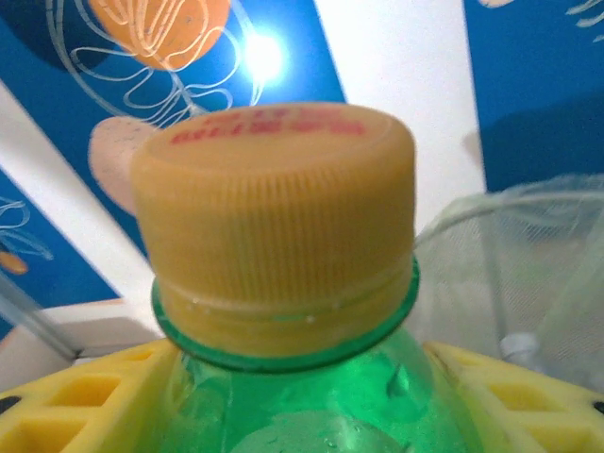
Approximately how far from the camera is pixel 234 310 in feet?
0.215

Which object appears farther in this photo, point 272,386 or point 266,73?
point 266,73

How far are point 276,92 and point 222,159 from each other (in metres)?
0.369

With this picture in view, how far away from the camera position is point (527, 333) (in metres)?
0.363

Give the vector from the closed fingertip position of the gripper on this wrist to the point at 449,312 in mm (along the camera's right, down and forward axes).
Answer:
(138, 47, 249)

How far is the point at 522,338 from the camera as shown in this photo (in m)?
0.357

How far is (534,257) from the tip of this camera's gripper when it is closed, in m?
0.315

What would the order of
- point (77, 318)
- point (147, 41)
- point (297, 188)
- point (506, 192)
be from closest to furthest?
point (297, 188), point (506, 192), point (147, 41), point (77, 318)

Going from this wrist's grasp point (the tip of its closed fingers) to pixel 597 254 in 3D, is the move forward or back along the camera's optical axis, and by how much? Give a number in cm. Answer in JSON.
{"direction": "forward", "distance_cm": 21.1}

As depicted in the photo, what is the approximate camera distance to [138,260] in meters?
0.643

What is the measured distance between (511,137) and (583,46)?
94 millimetres

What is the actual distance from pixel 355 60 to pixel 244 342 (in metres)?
0.362

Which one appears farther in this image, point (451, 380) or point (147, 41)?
point (147, 41)

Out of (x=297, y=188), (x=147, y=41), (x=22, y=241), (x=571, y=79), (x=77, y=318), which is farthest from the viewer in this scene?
(x=77, y=318)

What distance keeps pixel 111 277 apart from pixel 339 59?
22.55 inches

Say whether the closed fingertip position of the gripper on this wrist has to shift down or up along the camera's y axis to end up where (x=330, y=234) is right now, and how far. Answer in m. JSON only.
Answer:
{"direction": "up", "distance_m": 0.032}

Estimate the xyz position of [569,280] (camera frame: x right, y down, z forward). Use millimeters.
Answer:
(242, 49, 330)

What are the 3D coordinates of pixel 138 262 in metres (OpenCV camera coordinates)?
(-0.284, 0.064, 0.649)

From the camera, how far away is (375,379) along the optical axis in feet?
0.238

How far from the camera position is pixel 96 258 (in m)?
0.665

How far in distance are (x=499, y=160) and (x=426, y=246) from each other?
16.8cm

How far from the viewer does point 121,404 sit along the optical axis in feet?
0.204

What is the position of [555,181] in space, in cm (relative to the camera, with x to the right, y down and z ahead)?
(20.6, -3.6, 29.6)

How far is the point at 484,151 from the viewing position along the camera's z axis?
40.1 centimetres

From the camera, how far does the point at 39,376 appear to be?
0.823 m

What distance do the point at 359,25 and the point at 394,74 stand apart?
0.058 meters
